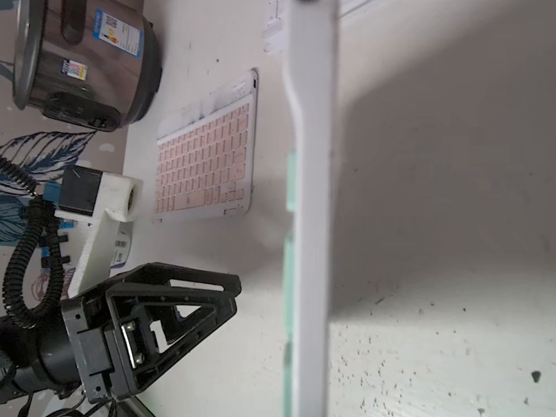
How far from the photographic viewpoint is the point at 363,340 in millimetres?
268

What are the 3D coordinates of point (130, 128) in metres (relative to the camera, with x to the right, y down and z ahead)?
(-0.271, -0.138, 0.732)

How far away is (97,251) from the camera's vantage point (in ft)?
0.92

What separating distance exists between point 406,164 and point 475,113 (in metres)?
0.05

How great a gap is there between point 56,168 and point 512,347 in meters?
0.77

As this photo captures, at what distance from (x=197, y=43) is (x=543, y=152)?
477mm

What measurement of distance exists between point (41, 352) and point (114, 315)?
0.226 feet

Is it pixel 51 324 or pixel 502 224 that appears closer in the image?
pixel 502 224

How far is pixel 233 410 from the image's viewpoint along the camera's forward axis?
14.87 inches

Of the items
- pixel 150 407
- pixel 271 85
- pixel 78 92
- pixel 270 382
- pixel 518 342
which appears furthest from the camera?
pixel 78 92

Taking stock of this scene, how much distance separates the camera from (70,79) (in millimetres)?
566

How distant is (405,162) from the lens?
261 mm

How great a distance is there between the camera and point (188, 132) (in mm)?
531

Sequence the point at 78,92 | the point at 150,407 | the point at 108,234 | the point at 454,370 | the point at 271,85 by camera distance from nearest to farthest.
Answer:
1. the point at 454,370
2. the point at 108,234
3. the point at 271,85
4. the point at 150,407
5. the point at 78,92

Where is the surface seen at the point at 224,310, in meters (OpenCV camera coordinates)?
(-0.036, 0.066, 0.262)

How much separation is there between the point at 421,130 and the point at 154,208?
448 millimetres

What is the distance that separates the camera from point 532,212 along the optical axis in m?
0.20

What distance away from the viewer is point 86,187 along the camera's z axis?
0.28 metres

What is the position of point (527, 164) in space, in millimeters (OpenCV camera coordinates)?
(139, -23, 201)

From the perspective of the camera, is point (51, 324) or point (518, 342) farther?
point (51, 324)

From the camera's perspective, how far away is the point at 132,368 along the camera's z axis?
0.794 ft

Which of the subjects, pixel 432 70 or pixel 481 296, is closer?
pixel 481 296

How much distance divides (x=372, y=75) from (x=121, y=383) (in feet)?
0.88
